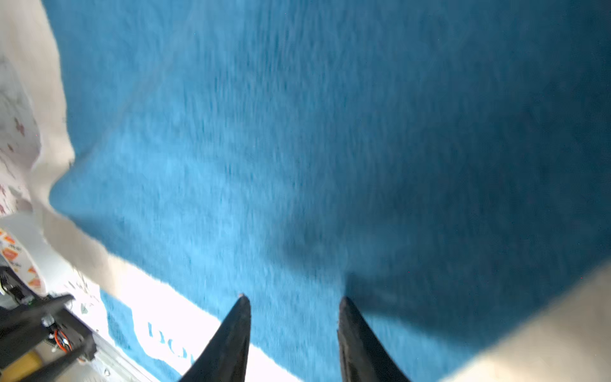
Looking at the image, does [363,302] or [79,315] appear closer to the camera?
[363,302]

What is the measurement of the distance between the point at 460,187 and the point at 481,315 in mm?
51

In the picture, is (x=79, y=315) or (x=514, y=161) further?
(x=79, y=315)

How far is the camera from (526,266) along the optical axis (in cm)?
7.1

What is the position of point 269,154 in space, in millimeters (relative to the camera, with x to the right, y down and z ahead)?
(-11, -12, 88)

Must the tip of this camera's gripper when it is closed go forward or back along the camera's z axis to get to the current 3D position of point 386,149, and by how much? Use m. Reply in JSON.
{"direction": "back", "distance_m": 0.019}

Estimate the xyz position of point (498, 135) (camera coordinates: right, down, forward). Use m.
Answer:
(0.060, -0.014, 0.063)

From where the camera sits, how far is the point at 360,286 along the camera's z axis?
9.8 cm

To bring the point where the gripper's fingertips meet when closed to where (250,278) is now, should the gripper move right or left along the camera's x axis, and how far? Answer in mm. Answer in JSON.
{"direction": "left", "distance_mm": 24}

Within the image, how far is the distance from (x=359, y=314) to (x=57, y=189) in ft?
0.785

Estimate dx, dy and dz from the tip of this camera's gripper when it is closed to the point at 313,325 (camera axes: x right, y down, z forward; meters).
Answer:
(0.011, 0.021, 0.022)

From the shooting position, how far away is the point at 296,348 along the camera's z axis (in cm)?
12.9

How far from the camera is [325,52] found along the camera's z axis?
0.069 m

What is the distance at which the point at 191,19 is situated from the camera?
77mm

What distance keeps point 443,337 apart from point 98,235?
9.41 inches

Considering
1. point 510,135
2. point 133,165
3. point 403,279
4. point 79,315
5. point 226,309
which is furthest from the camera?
point 79,315

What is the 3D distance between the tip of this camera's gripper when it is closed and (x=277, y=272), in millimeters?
22

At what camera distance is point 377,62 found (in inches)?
2.61

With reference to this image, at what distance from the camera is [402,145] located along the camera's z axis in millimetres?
73

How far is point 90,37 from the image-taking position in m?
0.103

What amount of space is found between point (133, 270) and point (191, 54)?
0.173 meters

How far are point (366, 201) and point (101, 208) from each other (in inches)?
6.99

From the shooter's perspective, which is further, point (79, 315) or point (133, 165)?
point (79, 315)

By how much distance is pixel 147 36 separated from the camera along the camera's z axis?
8.9cm

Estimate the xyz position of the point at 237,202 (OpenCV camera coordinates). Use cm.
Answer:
(-2.8, 0.8, 10.3)

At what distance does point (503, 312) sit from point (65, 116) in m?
0.251

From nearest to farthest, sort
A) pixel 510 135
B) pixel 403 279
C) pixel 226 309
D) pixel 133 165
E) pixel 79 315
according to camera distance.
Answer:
1. pixel 510 135
2. pixel 403 279
3. pixel 133 165
4. pixel 226 309
5. pixel 79 315
